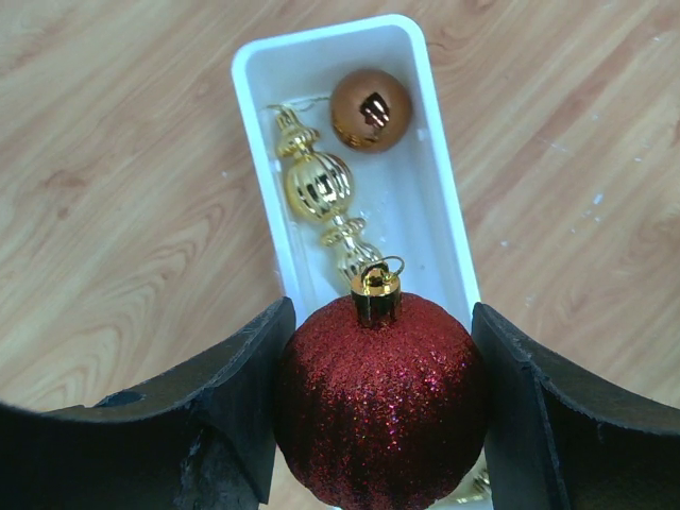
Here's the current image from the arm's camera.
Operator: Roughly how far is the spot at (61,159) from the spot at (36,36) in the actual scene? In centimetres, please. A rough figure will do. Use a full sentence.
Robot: As the crow flies, the spot at (61,159) to the spot at (36,36) is 8 cm.
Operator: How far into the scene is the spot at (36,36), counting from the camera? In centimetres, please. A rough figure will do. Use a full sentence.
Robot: The spot at (36,36) is at a depth of 30 cm.
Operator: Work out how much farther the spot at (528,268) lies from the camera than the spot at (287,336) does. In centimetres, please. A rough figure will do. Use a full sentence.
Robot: Compared with the spot at (287,336), the spot at (528,268) is farther from the lens by 16 cm.
